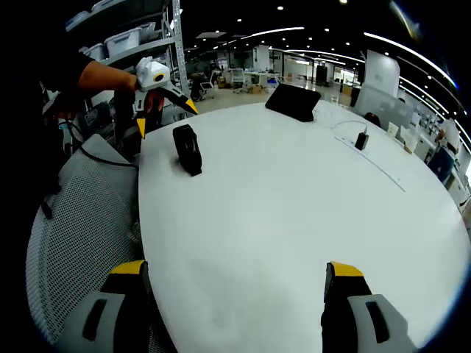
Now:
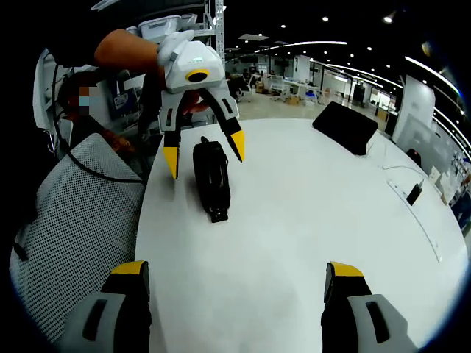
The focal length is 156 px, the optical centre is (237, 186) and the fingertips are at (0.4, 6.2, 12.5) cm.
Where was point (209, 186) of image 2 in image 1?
[186, 150]
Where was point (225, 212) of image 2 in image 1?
[199, 168]
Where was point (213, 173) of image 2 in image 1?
[188, 141]
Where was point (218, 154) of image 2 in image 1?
[189, 131]
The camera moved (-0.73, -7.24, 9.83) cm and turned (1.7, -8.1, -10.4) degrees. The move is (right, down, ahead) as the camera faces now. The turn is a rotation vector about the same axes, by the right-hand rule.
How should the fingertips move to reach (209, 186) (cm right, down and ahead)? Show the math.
Match in image 1: (186, 150)
Lens distortion: too large to triangulate
Depth by eye: about 21.4 cm
Right of the camera = (x - centre x) * depth / focal length = (209 - 237) * 21.4 / 156 = -3.8 cm
Down from the camera = (y - centre y) * depth / focal length = (186 - 186) * 21.4 / 156 = 0.0 cm
From the fingertips = (right, down, depth) - fingertips = (-3.8, 0.0, 21.4) - (0.4, 6.2, 12.5) = (-4.2, -6.2, 8.9) cm
Is that point where the fingertips would close? no
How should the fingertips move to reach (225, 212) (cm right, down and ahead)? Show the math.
Match in image 1: (199, 168)
Lens distortion: small
Corrected for the turn = (199, 168) rotated by (-1.7, 8.1, 10.4) degrees = (225, 169)
Parallax in y = 169 - 212 = -43 px
Pixels from centre = 169 - 186 = -17 px
Depth = (focal length * move down - pixels from centre * move ahead) / parallax = (156 * (-7.24) - (-17) * 9.83) / (-43) = (-1129.44 - (-167.11)) / (-43) = -962.33 / (-43) = 22.4 cm
Right of the camera = (x - centre x) * depth / focal length = (225 - 237) * 22.4 / 156 = -1.7 cm
Down from the camera = (y - centre y) * depth / focal length = (212 - 186) * 22.4 / 156 = 3.7 cm
From the fingertips = (right, down, depth) - fingertips = (-1.7, 3.7, 22.4) - (0.4, 6.2, 12.5) = (-2.1, -2.5, 9.9) cm
Is that point where the fingertips would close? no
